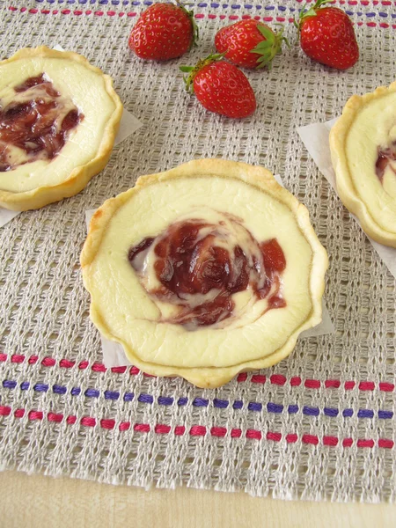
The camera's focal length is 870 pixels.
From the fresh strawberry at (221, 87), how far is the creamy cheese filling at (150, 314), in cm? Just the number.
13.1

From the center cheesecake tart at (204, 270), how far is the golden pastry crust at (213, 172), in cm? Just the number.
5.3

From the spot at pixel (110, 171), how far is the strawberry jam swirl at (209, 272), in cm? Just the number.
9.0

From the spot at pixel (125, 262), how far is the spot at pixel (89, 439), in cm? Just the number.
7.8

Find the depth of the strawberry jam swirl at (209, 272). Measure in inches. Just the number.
15.2

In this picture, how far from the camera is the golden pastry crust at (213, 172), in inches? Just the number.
16.1

